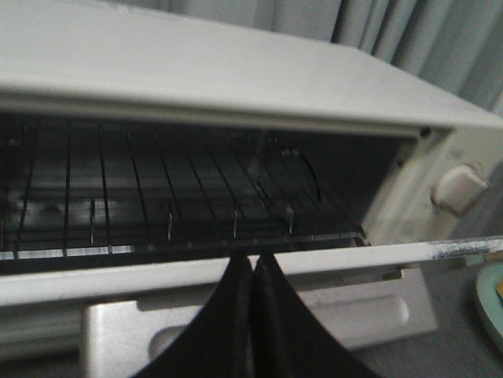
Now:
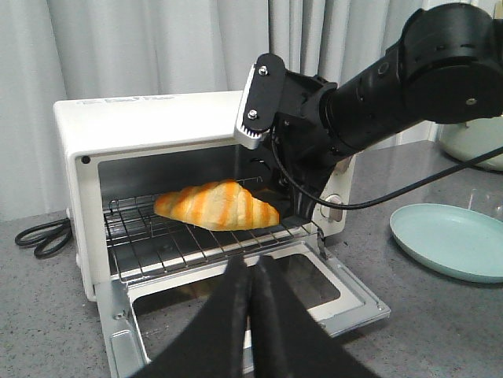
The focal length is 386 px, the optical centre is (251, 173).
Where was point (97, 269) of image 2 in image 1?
out of view
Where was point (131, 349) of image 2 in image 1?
out of view
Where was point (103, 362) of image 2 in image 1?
out of view
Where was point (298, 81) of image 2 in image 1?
moved
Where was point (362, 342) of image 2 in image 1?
out of view
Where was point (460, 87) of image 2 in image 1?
moved
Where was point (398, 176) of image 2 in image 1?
hidden
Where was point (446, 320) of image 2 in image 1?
out of view
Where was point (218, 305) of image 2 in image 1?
on the gripper
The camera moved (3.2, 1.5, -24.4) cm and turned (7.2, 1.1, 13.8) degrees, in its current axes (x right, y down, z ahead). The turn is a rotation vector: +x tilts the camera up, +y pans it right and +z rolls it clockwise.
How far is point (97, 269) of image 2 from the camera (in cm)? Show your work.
Match in image 1: out of view, so can't triangulate
Depth by eye ≈ 42.1 cm
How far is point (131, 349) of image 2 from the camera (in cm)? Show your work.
Match in image 1: out of view, so can't triangulate
Depth by eye ≈ 35.9 cm
